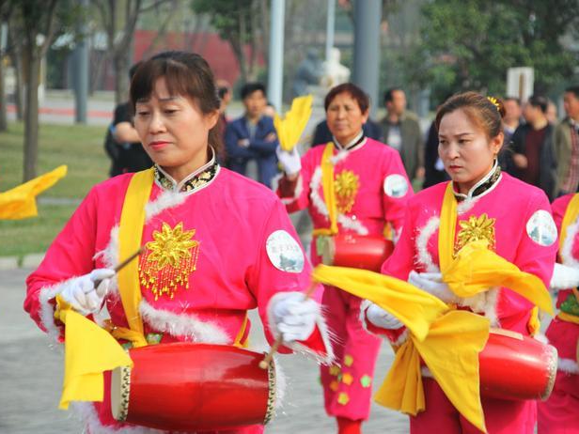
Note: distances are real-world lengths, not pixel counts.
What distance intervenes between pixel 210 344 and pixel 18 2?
21.9 m

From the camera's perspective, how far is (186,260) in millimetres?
5427

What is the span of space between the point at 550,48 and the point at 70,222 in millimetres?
34321

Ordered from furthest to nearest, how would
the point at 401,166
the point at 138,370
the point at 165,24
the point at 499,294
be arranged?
the point at 165,24
the point at 401,166
the point at 499,294
the point at 138,370

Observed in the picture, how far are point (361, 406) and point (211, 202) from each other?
181 inches

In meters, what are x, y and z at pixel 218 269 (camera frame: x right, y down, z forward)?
(-0.20, 0.14, 5.37)

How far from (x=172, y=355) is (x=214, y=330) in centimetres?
31

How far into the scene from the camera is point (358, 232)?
10643 mm

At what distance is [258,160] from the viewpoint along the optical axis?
1904cm

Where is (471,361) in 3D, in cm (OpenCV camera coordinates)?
(53, 42, 567)

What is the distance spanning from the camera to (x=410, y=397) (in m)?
6.56

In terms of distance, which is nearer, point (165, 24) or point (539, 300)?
point (539, 300)

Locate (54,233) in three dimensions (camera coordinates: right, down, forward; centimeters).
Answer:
(-255, 18, 2092)

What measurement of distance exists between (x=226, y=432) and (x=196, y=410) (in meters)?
0.33

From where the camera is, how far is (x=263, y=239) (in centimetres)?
546

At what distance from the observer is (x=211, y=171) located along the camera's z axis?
5.61 m

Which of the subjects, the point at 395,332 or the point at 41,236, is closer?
the point at 395,332

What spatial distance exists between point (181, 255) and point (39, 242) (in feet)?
47.7

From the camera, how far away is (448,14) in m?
37.5

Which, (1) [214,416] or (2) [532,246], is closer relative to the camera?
(1) [214,416]

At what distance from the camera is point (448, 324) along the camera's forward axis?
559 centimetres

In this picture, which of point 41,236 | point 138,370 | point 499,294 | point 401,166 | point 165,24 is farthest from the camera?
point 165,24

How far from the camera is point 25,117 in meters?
27.5
